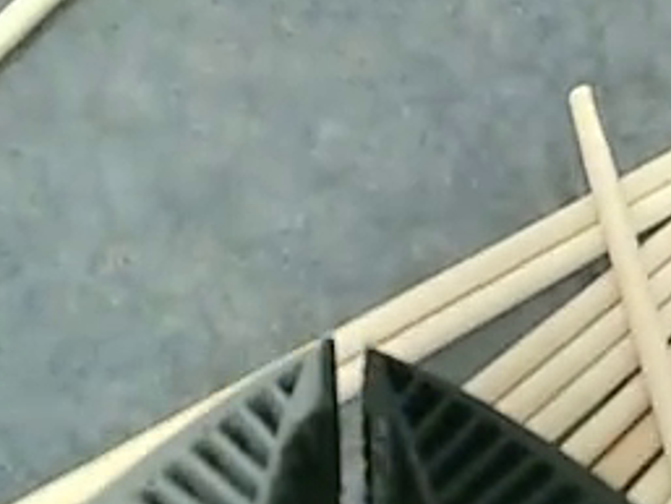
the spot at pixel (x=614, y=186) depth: 195 millimetres
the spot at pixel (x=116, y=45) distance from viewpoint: 186 millimetres
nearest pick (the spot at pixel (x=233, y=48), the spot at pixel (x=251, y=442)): The spot at pixel (x=251, y=442)
